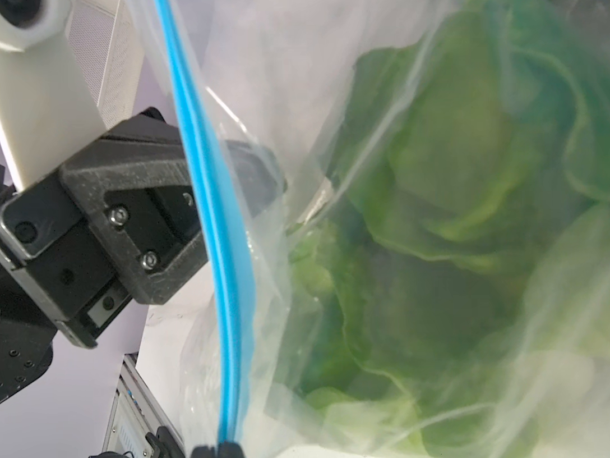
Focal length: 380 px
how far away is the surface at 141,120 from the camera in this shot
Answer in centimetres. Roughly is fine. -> About 15 cm.
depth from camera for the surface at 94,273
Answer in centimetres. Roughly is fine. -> Close to 14 cm.
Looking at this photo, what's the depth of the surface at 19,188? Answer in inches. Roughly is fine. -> Around 5 in.
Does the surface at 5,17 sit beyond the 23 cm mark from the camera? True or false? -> False.
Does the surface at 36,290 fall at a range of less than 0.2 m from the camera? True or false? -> True.
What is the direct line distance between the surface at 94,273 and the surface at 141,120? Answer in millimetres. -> Around 63 mm.
